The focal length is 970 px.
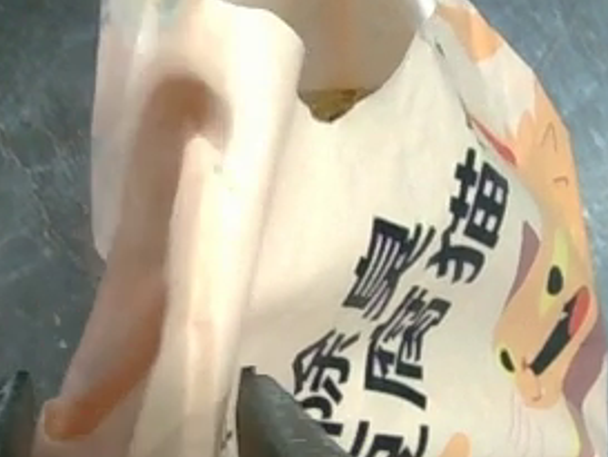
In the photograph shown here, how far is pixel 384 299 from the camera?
19.7 centimetres

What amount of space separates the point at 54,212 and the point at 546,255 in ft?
0.749

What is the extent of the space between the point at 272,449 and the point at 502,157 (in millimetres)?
143

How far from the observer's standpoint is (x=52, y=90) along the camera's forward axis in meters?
0.421

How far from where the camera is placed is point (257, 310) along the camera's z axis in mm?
157

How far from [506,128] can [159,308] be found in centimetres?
15.5

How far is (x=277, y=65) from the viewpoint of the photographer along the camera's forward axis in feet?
0.465

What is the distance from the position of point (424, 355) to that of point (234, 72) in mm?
100

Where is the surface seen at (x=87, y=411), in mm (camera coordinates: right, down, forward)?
(-30, 25, 128)

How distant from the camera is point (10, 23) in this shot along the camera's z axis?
0.431 m

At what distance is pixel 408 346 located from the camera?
21.1 centimetres

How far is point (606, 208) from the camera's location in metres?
0.394

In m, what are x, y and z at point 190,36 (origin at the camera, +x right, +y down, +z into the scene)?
(-0.017, -0.027, 0.138)

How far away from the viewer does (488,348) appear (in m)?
0.239

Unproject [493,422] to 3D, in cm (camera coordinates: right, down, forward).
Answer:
(4.4, 4.7, 23.9)

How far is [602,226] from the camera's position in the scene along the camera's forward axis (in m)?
0.393

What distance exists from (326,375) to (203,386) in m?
0.065

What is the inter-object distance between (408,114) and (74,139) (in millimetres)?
254

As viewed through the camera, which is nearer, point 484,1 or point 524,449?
point 524,449
